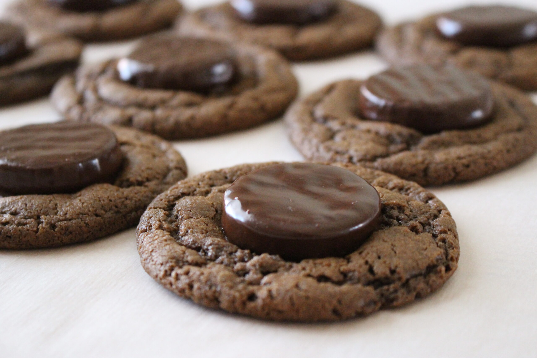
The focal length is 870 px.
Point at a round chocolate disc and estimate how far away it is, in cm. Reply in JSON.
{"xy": [300, 211], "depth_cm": 20.3}
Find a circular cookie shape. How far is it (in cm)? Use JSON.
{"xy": [308, 281], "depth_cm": 19.4}
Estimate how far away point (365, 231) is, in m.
0.204
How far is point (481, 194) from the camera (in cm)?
24.6
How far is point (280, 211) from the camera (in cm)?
20.3
